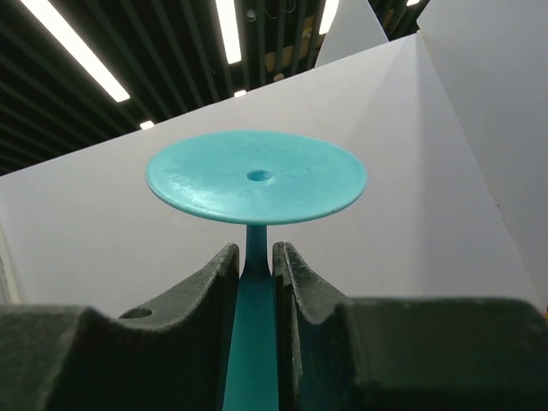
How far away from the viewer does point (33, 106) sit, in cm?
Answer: 240.0
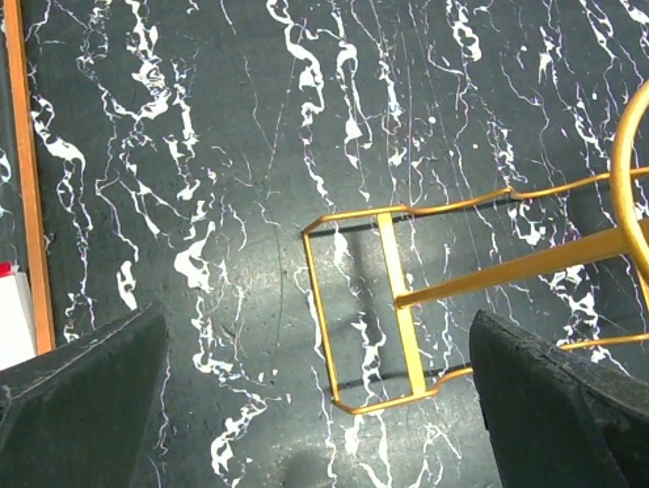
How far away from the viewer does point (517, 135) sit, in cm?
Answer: 50.7
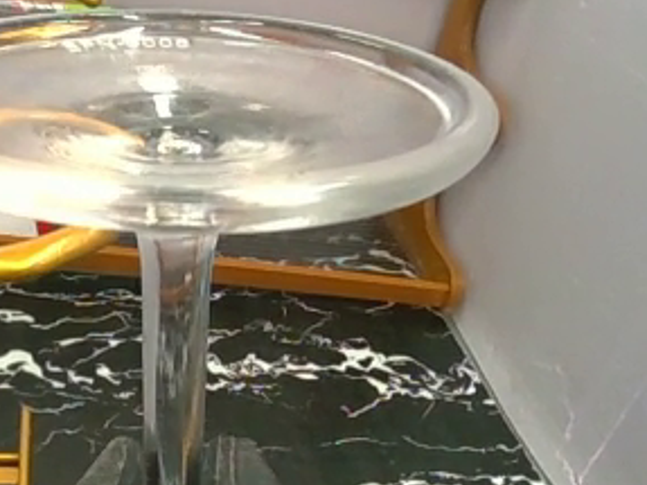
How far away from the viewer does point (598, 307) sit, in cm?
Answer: 61.1
